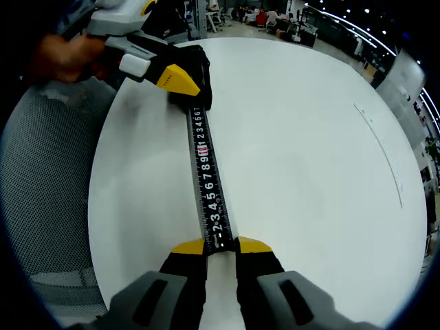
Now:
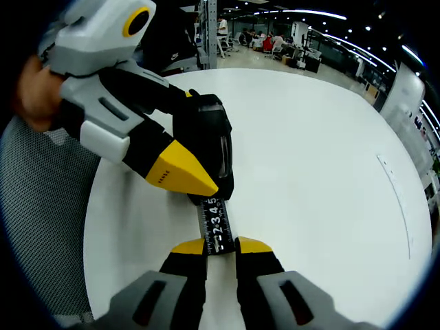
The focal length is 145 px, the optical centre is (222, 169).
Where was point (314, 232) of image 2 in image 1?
[281, 134]
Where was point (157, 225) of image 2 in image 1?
[157, 132]
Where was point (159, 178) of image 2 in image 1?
[164, 81]
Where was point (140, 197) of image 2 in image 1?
[145, 119]
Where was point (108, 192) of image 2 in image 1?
[118, 124]
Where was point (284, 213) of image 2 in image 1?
[254, 119]
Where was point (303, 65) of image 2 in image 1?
[298, 39]
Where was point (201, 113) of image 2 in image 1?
[189, 52]
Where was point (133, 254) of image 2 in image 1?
[136, 156]
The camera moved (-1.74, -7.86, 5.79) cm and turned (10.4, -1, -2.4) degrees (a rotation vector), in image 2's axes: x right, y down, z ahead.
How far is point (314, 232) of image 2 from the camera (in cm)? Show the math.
In image 1: (281, 134)
Lens distortion: too large to triangulate
Depth ~ 12.5 cm
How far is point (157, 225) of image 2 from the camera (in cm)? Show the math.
In image 1: (157, 132)
Lens distortion: too large to triangulate
Depth ~ 13.1 cm
